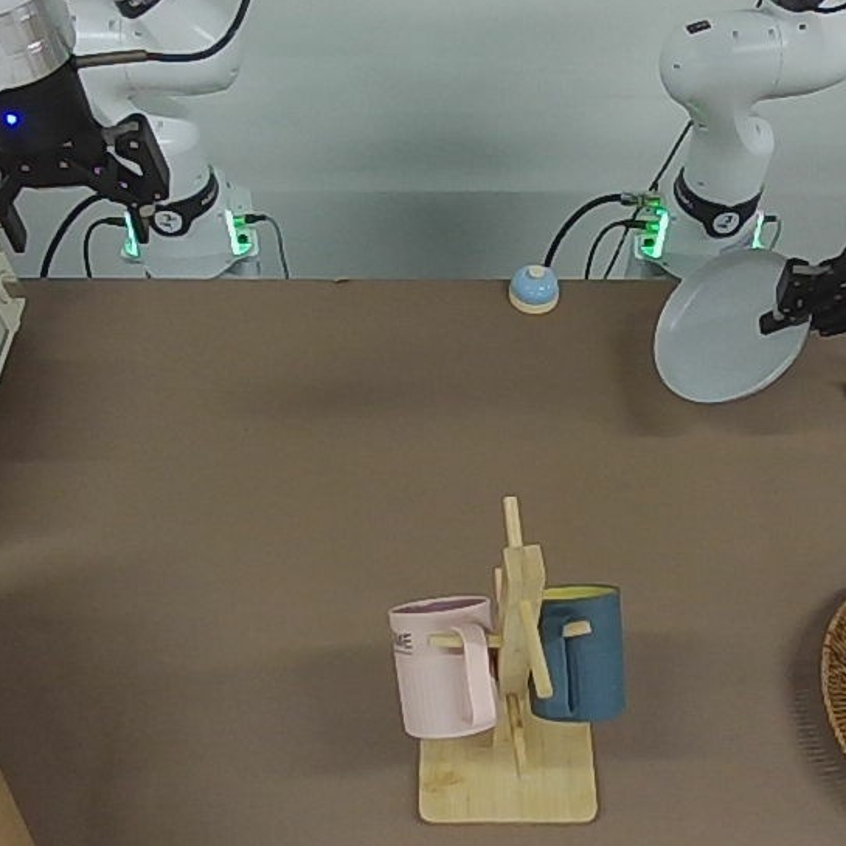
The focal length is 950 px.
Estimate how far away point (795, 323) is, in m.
1.002
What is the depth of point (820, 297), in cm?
95.0
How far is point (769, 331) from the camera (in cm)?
101.3
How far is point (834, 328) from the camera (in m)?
0.999
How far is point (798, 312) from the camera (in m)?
0.974
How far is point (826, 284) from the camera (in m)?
0.931
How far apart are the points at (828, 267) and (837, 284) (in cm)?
1.9
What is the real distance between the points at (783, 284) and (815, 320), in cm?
6.8
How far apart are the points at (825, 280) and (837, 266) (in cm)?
1.7
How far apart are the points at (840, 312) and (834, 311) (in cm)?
0.7
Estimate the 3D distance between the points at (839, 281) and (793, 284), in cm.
4.2
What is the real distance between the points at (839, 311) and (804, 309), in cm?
3.3
